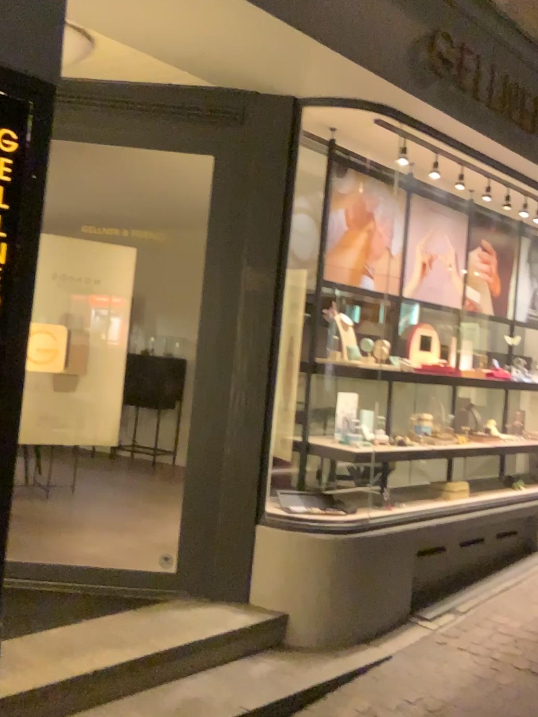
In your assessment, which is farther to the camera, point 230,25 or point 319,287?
point 319,287

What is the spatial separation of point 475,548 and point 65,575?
7.64ft

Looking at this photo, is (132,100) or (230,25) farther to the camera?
(132,100)

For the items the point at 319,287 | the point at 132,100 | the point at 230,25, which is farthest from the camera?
the point at 319,287

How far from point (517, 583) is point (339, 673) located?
5.69ft

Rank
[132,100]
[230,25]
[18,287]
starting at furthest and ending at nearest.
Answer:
[132,100] > [230,25] > [18,287]

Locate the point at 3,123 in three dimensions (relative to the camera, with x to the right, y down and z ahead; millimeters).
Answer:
(-701, -621, 2152)

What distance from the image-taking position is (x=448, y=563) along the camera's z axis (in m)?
4.70

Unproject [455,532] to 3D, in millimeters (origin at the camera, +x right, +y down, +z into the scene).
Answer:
(1022, 950, 4703)

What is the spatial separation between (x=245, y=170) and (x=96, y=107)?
741 mm

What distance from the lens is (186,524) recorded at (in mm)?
3866

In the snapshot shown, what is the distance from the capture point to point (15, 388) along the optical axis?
7.33ft

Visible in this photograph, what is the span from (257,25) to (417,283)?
2.23 meters

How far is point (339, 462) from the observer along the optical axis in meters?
4.50

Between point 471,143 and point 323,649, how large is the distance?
258 cm

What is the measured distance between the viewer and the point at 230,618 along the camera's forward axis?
11.7 feet

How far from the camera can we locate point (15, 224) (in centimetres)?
219

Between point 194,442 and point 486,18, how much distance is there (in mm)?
2589

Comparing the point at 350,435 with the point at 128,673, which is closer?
the point at 128,673

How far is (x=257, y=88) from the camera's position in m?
3.70

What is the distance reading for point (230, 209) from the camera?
153 inches

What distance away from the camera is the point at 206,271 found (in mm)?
3932

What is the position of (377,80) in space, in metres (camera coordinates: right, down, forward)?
(0.47, -1.19, 3.53)
